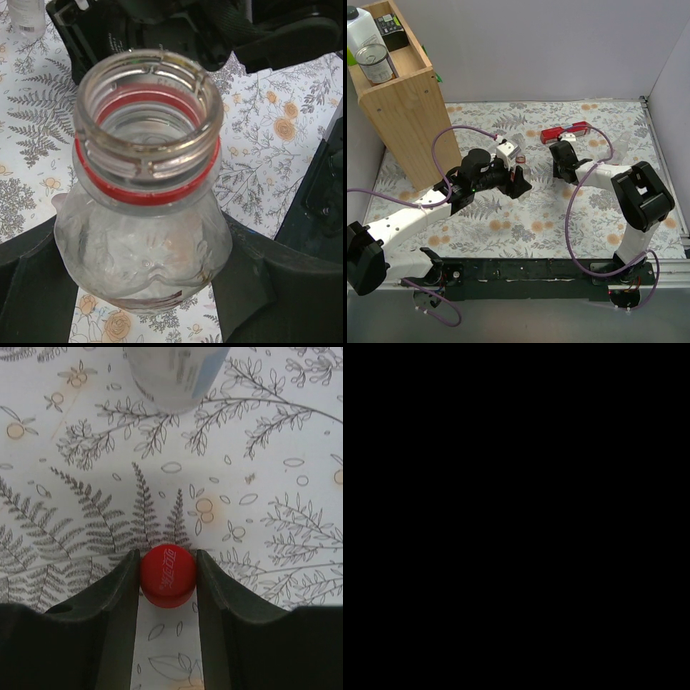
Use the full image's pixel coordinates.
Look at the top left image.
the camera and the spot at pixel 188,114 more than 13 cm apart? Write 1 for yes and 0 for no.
0

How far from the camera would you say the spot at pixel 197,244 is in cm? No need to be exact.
~9 cm

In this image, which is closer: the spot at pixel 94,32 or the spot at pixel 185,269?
the spot at pixel 185,269

